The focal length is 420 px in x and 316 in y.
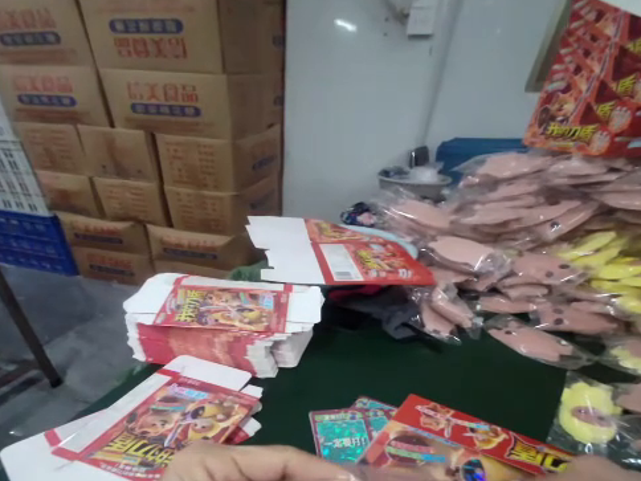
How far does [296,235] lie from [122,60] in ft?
4.047

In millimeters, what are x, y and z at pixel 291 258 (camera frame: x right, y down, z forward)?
(-47, 41, 673)

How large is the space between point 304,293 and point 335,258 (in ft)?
0.500

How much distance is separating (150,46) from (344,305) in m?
1.386

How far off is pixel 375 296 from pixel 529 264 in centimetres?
25.7

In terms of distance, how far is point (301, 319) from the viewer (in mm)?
487

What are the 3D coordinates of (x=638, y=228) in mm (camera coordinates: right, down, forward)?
(478, -16, 681)

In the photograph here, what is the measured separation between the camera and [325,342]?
1.931 ft

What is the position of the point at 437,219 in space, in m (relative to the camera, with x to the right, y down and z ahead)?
(0.197, -0.041, 0.759)

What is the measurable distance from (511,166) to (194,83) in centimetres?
119.9

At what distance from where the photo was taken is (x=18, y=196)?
2206 millimetres

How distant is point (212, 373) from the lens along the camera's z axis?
448 mm

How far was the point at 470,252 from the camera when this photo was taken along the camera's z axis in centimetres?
72.4

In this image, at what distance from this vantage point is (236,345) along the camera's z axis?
18.31 inches

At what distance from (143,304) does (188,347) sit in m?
0.089

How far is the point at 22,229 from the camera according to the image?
2.359m

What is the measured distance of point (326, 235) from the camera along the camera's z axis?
2.691 feet

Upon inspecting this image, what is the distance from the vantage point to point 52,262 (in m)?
2.396

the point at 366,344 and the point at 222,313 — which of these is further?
the point at 366,344
